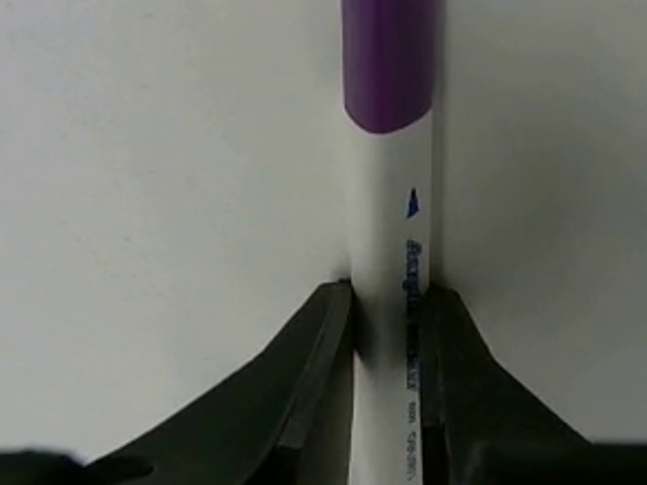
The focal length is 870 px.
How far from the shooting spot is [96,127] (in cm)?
14.2

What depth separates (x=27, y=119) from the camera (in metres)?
0.144

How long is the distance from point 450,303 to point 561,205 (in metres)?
0.023

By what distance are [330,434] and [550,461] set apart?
0.253 feet

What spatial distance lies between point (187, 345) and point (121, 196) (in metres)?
0.033

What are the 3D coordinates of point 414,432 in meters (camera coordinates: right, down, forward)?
(0.017, 0.035, 0.161)

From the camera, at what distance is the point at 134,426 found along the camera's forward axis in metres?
0.185

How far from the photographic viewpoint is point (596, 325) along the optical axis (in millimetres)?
143

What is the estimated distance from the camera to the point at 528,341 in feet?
0.488

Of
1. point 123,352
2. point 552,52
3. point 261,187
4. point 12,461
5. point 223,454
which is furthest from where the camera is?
point 123,352

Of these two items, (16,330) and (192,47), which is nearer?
(192,47)

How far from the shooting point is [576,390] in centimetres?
15.3

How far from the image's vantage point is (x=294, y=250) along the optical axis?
14.8 centimetres

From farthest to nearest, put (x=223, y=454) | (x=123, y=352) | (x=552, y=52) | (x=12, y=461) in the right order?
(x=123, y=352) → (x=552, y=52) → (x=223, y=454) → (x=12, y=461)

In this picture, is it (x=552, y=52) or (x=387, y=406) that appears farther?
(x=387, y=406)

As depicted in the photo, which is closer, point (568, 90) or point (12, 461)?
point (12, 461)

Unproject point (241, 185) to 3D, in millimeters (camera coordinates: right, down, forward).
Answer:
(-13, -9, 142)

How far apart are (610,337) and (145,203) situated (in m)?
0.081

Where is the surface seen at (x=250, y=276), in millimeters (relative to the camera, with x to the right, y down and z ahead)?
(-12, 6, 154)

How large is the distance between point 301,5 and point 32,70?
1.78 inches

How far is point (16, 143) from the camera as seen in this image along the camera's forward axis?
0.483 feet

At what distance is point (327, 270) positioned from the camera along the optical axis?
0.489 ft

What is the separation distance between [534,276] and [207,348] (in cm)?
6.3
